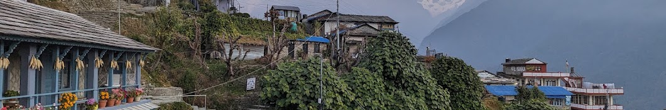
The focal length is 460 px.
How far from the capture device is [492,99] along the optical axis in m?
25.4

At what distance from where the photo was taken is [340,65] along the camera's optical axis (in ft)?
69.9

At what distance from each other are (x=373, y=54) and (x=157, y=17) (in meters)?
12.7

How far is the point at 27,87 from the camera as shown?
27.7ft

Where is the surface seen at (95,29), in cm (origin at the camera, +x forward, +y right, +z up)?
(1148, -595, 63)

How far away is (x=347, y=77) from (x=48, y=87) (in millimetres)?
8212

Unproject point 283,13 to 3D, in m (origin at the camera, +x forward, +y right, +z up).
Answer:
(45.00, -4.84, 4.07)

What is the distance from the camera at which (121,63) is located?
13.0 m

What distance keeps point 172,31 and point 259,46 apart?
6.47 meters

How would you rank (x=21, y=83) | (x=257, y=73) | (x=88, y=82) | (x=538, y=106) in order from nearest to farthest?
(x=21, y=83)
(x=88, y=82)
(x=538, y=106)
(x=257, y=73)

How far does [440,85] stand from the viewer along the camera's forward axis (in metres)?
16.6

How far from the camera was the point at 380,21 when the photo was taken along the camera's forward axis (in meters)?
42.8

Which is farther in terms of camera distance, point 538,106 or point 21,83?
point 538,106

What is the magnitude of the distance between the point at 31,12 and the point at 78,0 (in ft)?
47.9

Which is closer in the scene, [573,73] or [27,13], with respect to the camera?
[27,13]

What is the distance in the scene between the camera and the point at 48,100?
9.70m

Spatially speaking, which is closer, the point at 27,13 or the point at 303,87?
the point at 27,13

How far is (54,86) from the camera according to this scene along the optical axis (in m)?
9.21

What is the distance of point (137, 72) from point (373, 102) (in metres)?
6.70

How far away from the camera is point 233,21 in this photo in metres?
29.8

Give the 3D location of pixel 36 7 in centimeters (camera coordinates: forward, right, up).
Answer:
(1058, -683, 110)

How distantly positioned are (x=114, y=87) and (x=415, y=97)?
903 cm

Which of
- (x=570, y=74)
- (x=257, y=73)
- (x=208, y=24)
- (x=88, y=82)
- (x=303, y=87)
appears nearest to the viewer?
(x=88, y=82)
